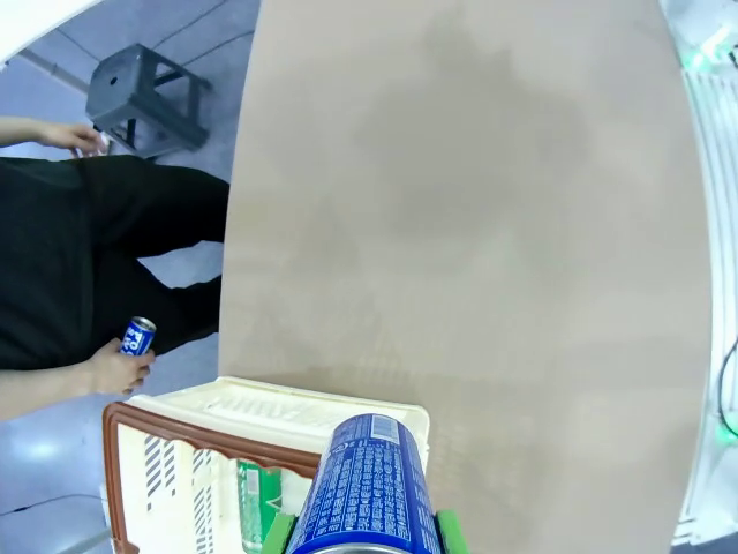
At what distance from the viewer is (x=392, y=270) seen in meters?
0.448

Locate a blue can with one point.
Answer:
(136, 335)

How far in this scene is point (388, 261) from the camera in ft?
1.466

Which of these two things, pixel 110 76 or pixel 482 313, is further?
pixel 110 76

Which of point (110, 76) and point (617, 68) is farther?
point (110, 76)

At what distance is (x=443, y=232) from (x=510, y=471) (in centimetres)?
27.1

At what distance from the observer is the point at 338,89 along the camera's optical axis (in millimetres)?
411

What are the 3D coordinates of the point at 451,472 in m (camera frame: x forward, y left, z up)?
(0.422, -0.091, -0.208)

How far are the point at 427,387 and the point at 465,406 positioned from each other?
0.050 meters

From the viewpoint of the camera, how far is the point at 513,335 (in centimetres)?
44.1

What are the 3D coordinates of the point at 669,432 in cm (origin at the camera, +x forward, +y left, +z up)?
(37.8, -35.4, -17.5)

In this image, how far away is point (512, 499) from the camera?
0.411m

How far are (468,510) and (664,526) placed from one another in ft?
0.885

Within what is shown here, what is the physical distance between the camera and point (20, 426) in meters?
1.432

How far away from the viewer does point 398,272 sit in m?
0.448

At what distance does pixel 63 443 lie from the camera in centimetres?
138.4

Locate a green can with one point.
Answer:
(256,502)

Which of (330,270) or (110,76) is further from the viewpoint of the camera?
(110,76)

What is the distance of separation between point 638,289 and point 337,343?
35.4cm
